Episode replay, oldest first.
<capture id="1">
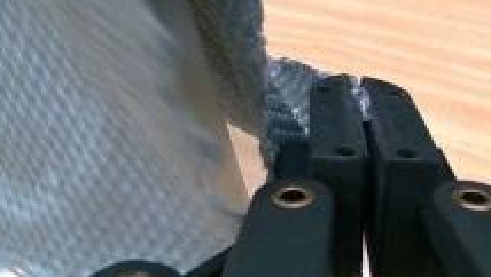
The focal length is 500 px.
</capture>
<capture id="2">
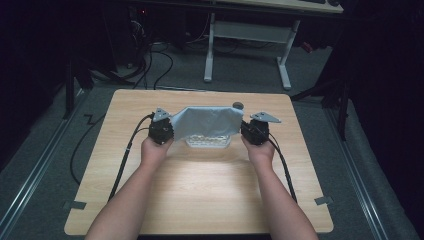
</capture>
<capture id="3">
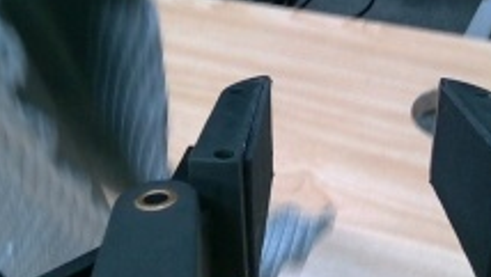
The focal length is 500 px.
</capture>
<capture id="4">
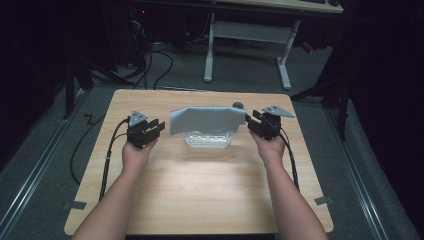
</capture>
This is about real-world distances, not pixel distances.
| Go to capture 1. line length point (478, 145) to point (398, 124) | 155 millimeters |
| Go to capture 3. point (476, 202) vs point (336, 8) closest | Point (476, 202) |
